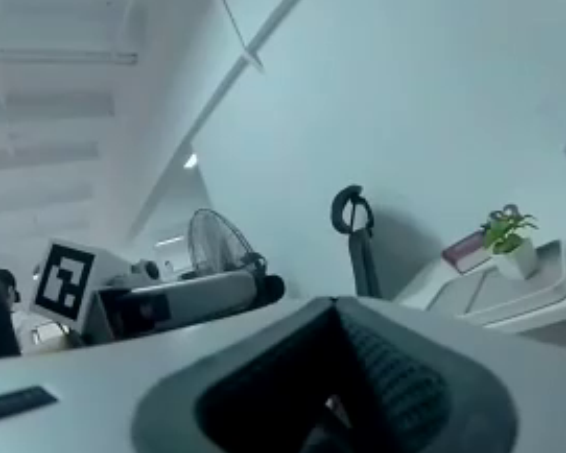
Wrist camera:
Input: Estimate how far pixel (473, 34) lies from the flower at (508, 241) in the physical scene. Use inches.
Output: That's roughly 27.7 in.
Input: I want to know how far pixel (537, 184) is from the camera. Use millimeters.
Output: I'd say 779 mm.
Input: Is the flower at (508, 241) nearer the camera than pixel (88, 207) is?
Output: Yes.
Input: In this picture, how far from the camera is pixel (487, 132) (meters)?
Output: Pixel (487, 132) sits about 0.839 m away.
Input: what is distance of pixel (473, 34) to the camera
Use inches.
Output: Depth: 29.8 in.
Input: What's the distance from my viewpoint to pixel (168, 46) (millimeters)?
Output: I'd say 2172 mm.
